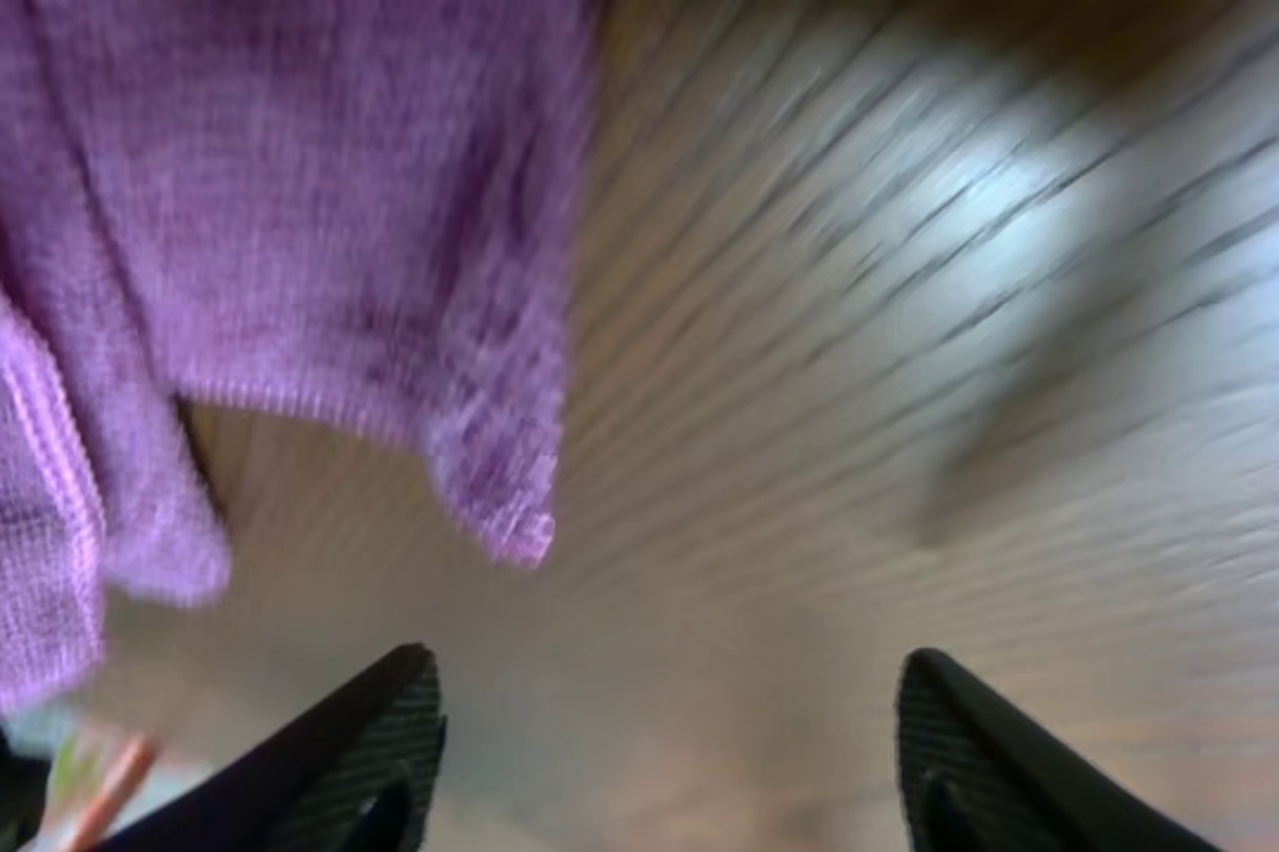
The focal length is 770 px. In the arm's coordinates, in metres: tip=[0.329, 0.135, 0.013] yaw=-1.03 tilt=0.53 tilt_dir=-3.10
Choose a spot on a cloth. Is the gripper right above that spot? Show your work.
Cloth: at (245, 191)
Spot straight below the gripper: (711, 533)
Offset right in the picture ≈ -0.052 m
Offset up in the picture ≈ 0.049 m
Picture right, in the arm's axes = (cos(yaw), sin(yaw)) = (cos(-1.03), sin(-1.03)) = (0.515, -0.857)
Picture up, in the arm's axes = (-sin(yaw), cos(yaw)) = (0.857, 0.515)
Move = offset right · picture right + offset up · picture up = -0.052 · (0.515, -0.857) + 0.049 · (0.857, 0.515) = (0.015, 0.070) m
New position = tip + move = (0.329, 0.135) + (0.015, 0.070) = (0.344, 0.205) m
Distance to move = √(0.015² + 0.070²) = 0.072 m
Lined up (within 0.02 m)? 0.072 ≥ 0.02, so no
